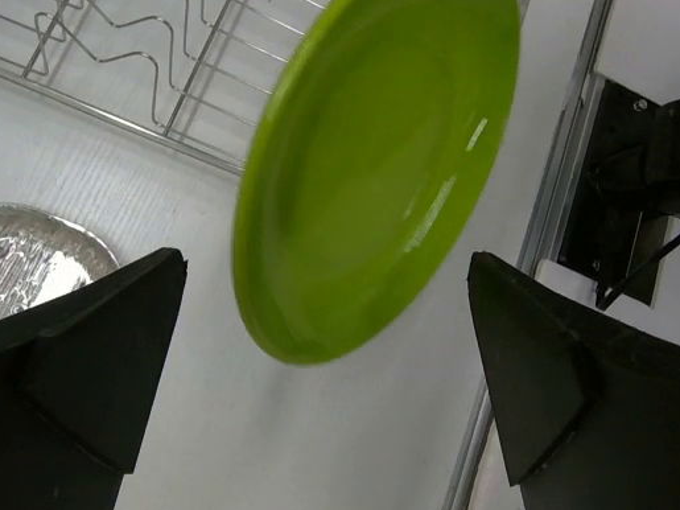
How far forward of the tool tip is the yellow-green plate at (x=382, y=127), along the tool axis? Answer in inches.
Approx. 2.4in.

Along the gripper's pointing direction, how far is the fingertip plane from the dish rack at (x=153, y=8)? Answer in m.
Looks like 0.314m.

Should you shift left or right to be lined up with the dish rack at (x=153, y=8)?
I'd say left.

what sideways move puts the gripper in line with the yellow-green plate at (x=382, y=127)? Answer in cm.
2.0cm right, approximately.

